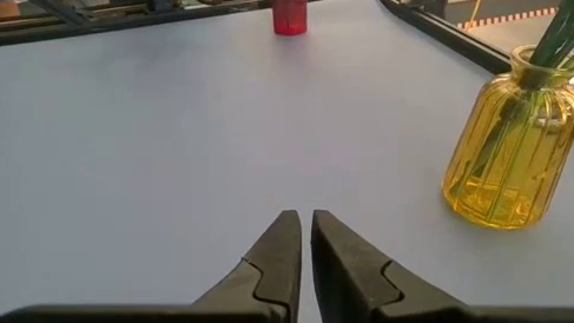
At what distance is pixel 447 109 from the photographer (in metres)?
0.39

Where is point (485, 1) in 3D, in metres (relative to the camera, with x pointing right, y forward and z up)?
(1.654, 3.244, 1.336)

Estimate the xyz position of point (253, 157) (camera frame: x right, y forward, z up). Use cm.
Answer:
(-2.9, 33.7, 0.4)

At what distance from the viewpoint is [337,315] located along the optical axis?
7.5 cm

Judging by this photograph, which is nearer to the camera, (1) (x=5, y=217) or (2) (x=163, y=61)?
(1) (x=5, y=217)

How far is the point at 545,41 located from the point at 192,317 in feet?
0.79

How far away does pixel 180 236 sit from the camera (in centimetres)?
26.6

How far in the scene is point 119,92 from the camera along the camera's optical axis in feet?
1.48

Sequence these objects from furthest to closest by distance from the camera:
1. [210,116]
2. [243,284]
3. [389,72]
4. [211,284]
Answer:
[389,72] > [210,116] > [211,284] > [243,284]

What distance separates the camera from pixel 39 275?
0.24 metres

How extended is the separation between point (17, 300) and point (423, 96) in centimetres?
39.6

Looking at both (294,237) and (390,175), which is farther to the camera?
(390,175)

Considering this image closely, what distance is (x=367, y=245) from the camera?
0.08 meters

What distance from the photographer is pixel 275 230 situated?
0.293 ft

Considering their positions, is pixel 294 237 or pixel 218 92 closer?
pixel 294 237

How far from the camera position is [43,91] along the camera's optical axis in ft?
1.52

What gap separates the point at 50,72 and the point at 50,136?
0.590 feet

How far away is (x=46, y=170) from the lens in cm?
33.4

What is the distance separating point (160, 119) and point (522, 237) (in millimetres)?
334

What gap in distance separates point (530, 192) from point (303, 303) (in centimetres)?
15.8

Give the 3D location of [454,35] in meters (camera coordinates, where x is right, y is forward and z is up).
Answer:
(0.219, 0.508, 0.165)

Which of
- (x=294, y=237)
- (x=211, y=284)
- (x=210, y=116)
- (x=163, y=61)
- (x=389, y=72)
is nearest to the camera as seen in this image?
(x=294, y=237)

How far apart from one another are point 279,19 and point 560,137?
0.43 m
